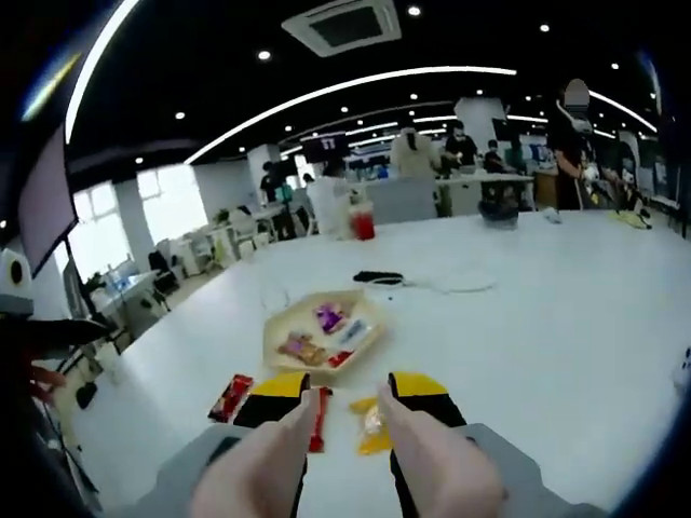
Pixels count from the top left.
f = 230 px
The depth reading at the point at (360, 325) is 34.6 cm.
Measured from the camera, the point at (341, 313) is 40.3 cm away.
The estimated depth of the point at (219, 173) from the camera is 519.7 cm.
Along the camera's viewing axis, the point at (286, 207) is 389.0 cm out.
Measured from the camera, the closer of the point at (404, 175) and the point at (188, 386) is the point at (188, 386).
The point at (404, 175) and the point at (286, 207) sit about 240.5 cm from each other.
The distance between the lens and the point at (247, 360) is 33.9 cm.
